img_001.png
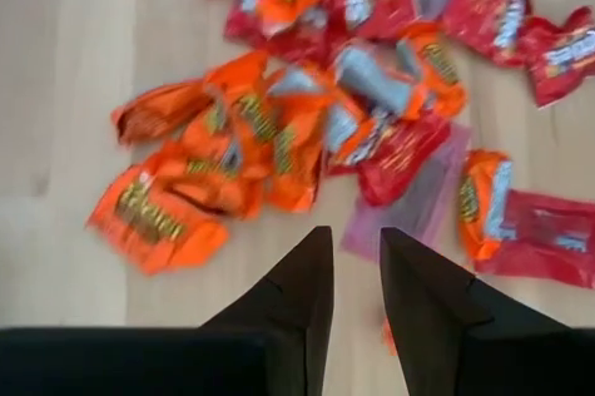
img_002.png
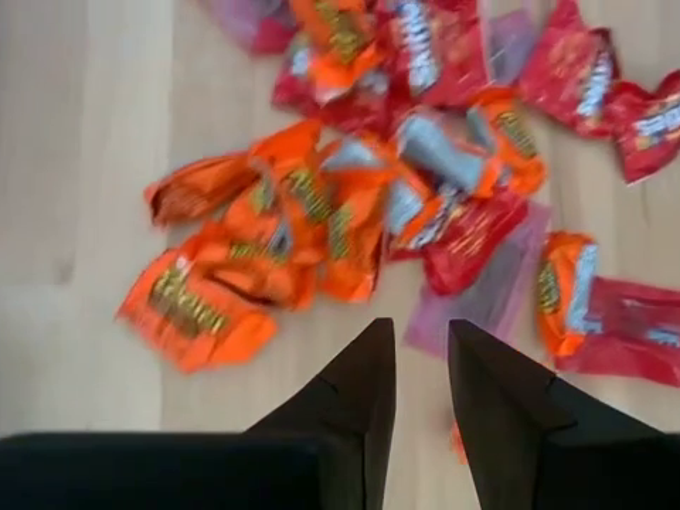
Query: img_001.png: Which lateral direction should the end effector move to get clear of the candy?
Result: Left
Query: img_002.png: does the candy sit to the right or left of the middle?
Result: Right
